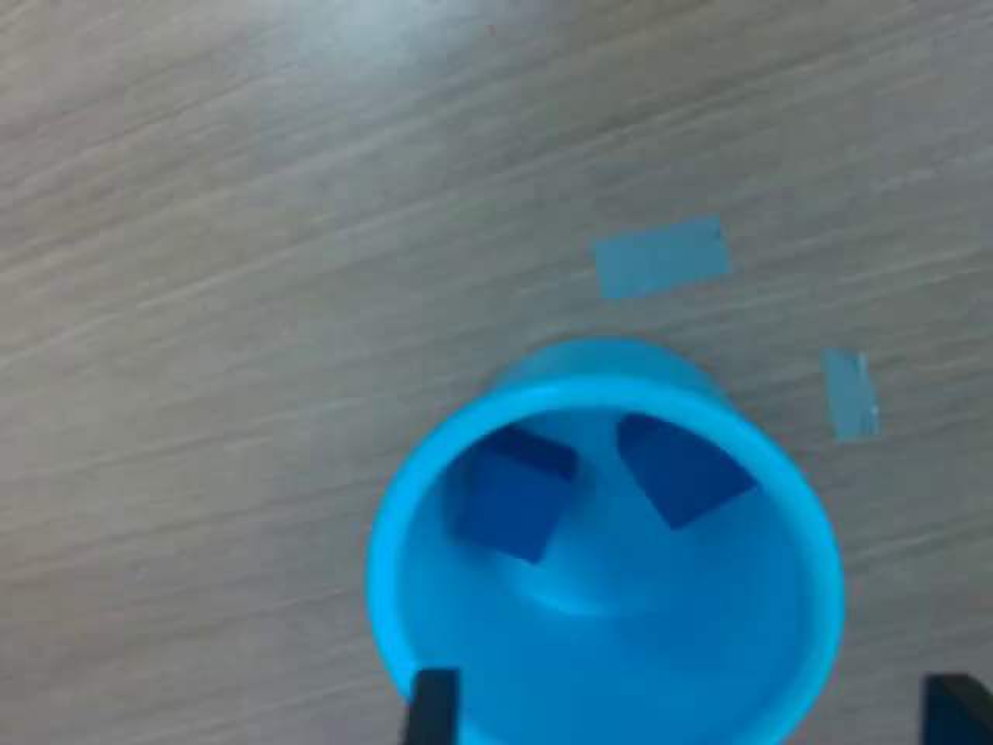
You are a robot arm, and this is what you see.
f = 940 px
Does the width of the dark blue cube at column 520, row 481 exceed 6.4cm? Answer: No
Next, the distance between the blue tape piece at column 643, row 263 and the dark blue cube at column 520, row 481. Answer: Approximately 6.7cm
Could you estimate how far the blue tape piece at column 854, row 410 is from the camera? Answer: Approximately 25.8cm
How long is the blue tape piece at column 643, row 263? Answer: Approximately 3.4cm
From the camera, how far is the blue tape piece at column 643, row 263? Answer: Approximately 25.4cm
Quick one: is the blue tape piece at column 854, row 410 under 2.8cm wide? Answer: Yes
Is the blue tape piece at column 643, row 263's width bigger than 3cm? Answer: No
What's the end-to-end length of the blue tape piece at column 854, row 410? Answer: Approximately 2.5cm
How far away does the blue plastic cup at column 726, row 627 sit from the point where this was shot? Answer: Approximately 24.2cm
